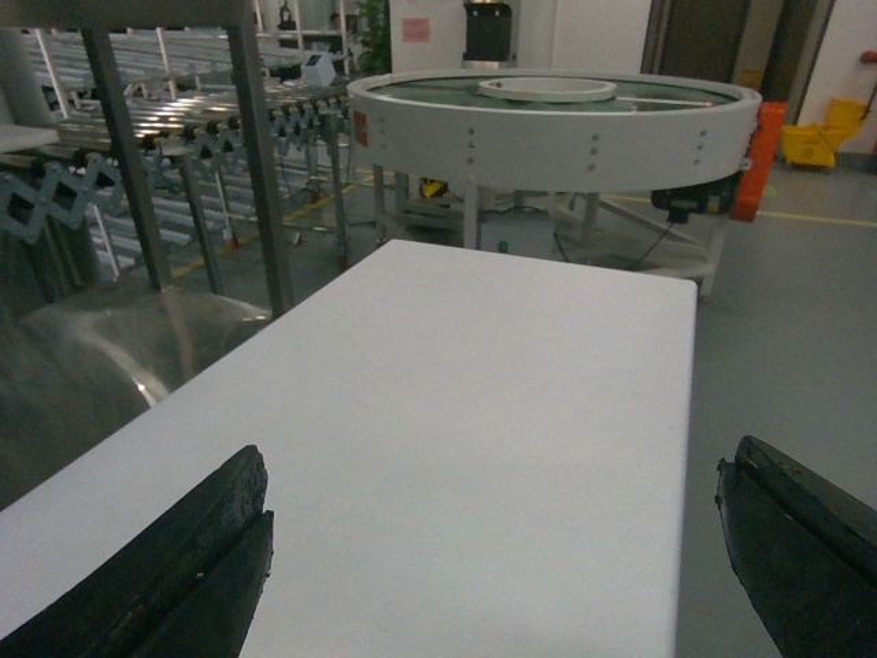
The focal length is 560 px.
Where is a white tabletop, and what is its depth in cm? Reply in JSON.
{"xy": [466, 398], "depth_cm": 56.8}
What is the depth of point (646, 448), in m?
0.497
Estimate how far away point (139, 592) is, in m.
0.069
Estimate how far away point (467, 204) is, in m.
1.830
